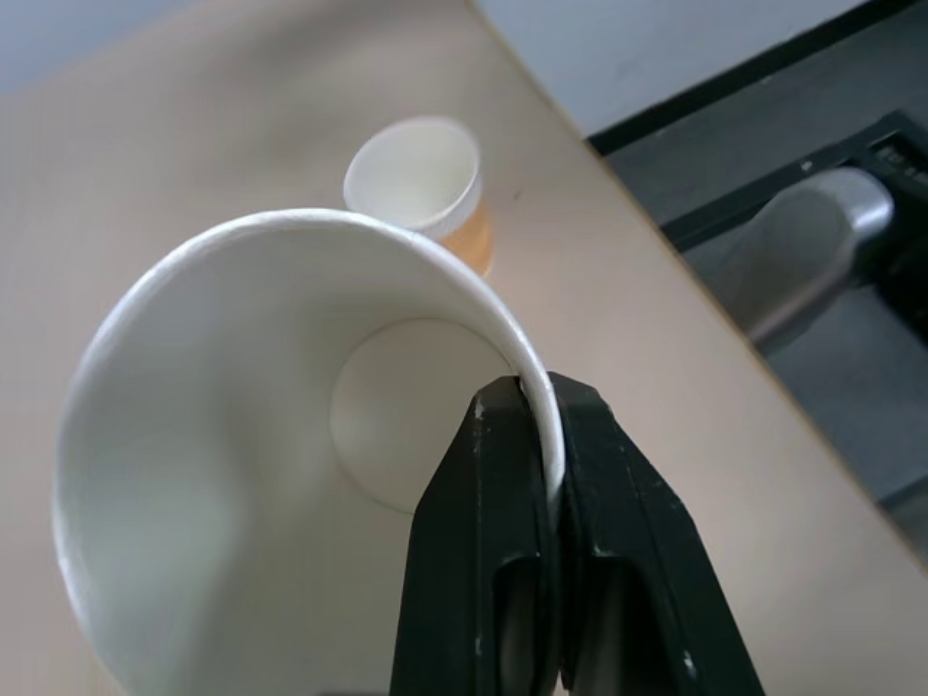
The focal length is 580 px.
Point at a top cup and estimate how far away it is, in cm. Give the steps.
Location: (413, 174)
Edge pixels: (364, 146), (485, 206)
Apparent span = sqrt((485 - 364)^2 + (206 - 146)^2) = 135 px
True span: about 7.0 cm
Distance from the camera = focal length * true span / apparent span = 580 * 7.0 / 135 = 30.1 cm
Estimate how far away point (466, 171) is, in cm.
28.1
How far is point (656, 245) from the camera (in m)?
0.334
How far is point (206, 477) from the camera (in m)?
0.108
